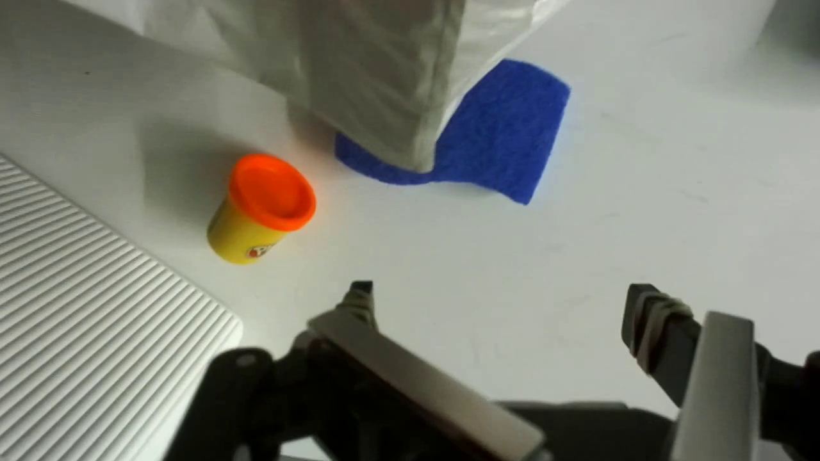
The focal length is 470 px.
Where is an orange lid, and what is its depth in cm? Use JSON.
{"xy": [271, 191], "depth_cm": 26.5}
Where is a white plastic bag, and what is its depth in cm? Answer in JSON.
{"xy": [377, 61], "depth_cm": 14.6}
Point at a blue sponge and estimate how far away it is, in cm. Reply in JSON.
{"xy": [496, 139], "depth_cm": 23.8}
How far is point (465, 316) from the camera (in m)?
0.318
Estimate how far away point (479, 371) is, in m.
0.338
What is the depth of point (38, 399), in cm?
23.5
